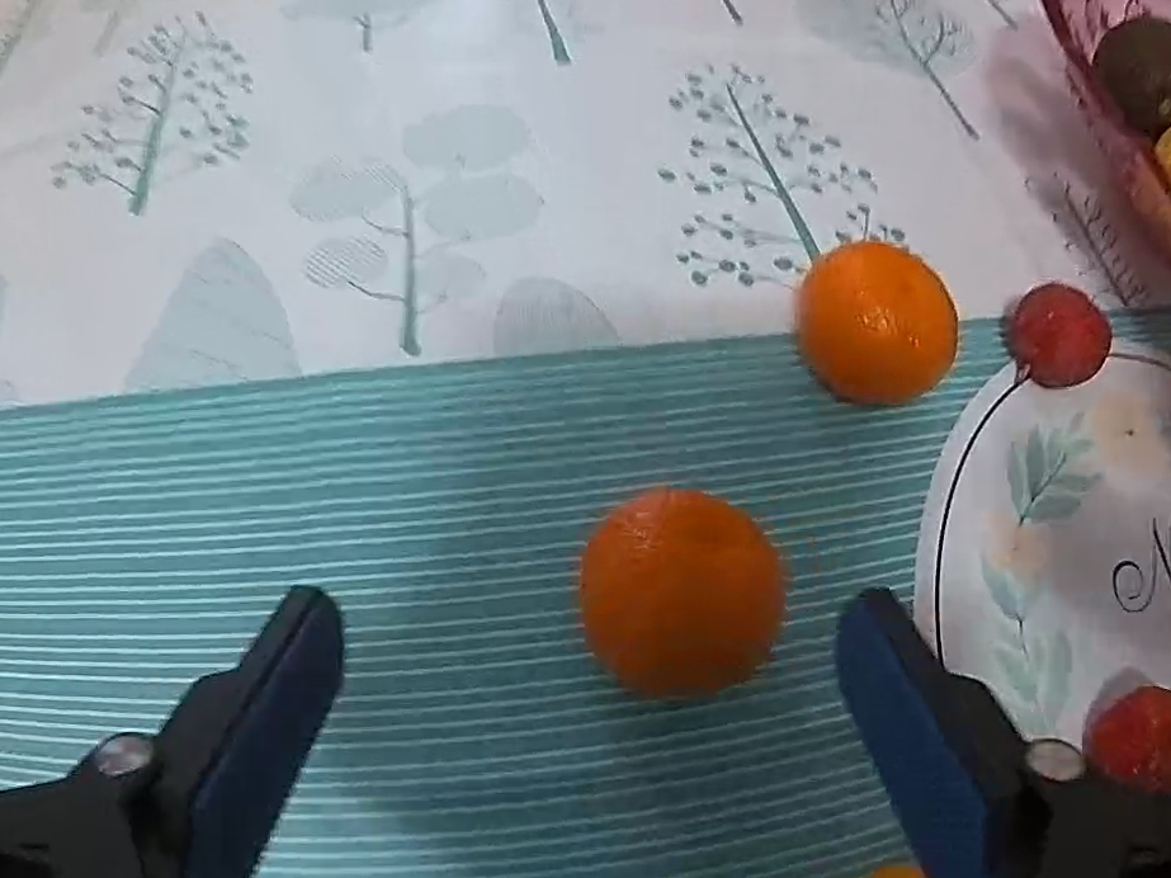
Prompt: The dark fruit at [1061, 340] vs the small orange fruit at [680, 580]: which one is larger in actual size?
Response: The small orange fruit.

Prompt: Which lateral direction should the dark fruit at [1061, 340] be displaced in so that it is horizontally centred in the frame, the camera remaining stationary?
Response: Left.

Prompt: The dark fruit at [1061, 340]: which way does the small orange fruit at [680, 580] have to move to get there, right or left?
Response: Right.

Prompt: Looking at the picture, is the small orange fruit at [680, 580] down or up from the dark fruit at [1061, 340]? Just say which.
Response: Down.

